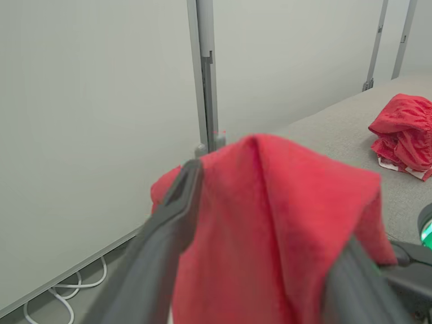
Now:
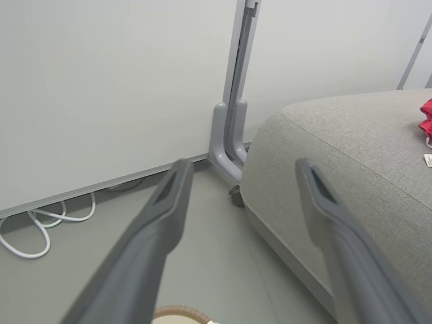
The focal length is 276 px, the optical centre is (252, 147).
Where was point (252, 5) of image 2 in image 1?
[207, 54]
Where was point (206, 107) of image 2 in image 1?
[187, 152]
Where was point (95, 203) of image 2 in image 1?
[105, 265]
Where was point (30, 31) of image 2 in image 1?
[12, 142]
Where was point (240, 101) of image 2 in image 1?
[218, 137]
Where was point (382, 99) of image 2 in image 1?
[342, 115]
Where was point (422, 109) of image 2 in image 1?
[370, 128]
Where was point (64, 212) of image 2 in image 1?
[80, 281]
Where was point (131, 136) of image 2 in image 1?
[124, 199]
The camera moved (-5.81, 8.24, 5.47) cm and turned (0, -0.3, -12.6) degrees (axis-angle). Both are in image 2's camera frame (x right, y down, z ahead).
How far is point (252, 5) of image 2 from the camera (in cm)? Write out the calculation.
Match in image 1: (207, 54)
Lens distortion: small
With the camera's turn undone = (207, 54) rotated by (0, 0.3, 12.6) degrees = (230, 47)
Shift in y = 47 − 5 = 42 px
Pixels from centre = 47 − 147 = -100 px
Depth = (focal length × move down − pixels from centre × move ahead) ÷ shift = (276 × 8.24 − (-100) × 5.47) ÷ 42 = (2274.24 − (-547)) ÷ 42 = 2821.24 ÷ 42 = 67.2 cm
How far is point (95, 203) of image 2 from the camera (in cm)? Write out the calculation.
Match in image 1: (105, 265)
Lens distortion: small
With the camera's turn undone = (105, 265) rotated by (0, 0.3, 12.6) degrees = (85, 230)
Shift in y = 230 − 203 = 27 px
Pixels from centre = 230 − 147 = 83 px
Depth = (focal length × move down − pixels from centre × move ahead) ÷ shift = (276 × 8.24 − 83 × 5.47) ÷ 27 = (2274.24 − 454.01) ÷ 27 = 1820.23 ÷ 27 = 67.4 cm
